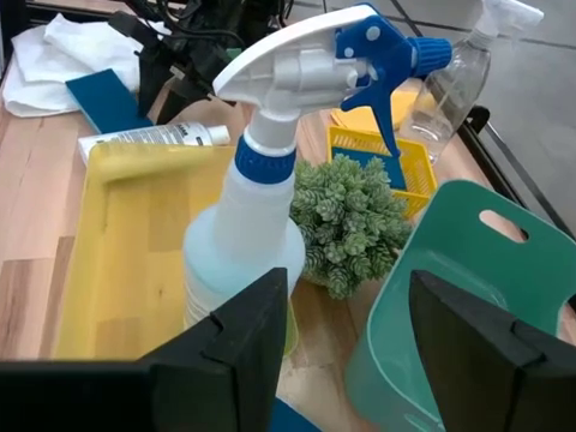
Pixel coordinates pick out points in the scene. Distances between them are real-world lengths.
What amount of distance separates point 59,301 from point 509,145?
2696mm

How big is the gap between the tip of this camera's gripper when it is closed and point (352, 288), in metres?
0.27

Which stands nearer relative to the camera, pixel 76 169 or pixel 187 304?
pixel 187 304

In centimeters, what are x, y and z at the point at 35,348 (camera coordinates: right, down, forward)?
(-22.0, 11.6, 35.5)

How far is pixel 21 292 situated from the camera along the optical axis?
0.38 m

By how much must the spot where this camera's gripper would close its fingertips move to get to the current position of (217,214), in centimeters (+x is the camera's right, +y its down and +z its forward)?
(-6.1, -2.0, 13.9)

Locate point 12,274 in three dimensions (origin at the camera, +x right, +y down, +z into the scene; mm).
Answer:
(-264, 56, 393)

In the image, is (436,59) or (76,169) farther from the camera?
(76,169)

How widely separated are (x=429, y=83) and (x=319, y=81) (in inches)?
18.07

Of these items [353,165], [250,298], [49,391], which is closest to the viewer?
[49,391]

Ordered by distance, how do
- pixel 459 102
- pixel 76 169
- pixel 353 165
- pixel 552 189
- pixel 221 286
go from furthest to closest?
pixel 552 189
pixel 459 102
pixel 76 169
pixel 353 165
pixel 221 286

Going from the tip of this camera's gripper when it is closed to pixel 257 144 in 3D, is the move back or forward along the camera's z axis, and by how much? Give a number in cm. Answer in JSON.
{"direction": "forward", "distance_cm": 9.0}

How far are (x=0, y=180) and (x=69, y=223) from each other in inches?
3.87

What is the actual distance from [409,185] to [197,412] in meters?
0.55

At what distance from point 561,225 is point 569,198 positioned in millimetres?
292

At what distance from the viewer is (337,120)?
657 millimetres

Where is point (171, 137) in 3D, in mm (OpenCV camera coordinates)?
(-149, -101, 513)

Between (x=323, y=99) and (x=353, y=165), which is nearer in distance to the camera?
(x=323, y=99)

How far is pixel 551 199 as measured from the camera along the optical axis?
2179 millimetres

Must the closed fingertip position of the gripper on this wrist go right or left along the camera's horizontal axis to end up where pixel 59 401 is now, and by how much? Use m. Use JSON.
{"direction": "left", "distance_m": 0.039}

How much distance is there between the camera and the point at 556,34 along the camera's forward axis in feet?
12.93

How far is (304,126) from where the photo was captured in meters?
0.63

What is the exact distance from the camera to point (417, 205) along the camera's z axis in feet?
1.69

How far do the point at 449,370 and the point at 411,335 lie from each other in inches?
15.24

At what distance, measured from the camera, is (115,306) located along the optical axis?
39.1 cm

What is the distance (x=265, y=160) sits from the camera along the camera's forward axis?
0.660ft

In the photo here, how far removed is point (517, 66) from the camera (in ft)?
10.60
